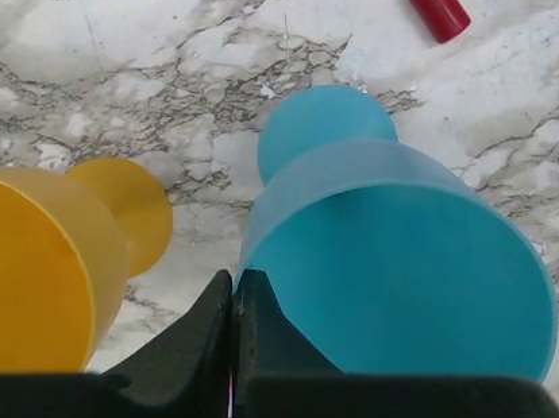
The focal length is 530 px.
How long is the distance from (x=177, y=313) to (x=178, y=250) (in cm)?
4.0

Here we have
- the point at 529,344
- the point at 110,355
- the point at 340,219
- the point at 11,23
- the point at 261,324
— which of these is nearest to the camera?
the point at 261,324

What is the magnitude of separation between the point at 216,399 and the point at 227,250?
28.2 cm

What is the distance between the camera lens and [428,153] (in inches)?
12.52

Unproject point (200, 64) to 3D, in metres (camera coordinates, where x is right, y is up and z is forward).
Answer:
(-0.045, 0.083, 0.303)

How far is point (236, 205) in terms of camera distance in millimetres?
315

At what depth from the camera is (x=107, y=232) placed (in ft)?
0.59

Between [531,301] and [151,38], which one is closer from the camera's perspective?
[531,301]

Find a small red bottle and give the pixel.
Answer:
(438, 6)

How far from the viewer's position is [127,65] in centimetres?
30.1

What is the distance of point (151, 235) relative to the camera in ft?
1.03

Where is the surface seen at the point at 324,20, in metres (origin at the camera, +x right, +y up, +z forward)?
(0.026, 0.107, 0.304)

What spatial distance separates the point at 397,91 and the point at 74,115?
188 mm

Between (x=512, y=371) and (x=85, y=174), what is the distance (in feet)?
0.81

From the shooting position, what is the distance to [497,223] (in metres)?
0.15

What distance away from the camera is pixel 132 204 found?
0.31 meters

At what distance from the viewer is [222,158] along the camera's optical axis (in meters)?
0.31
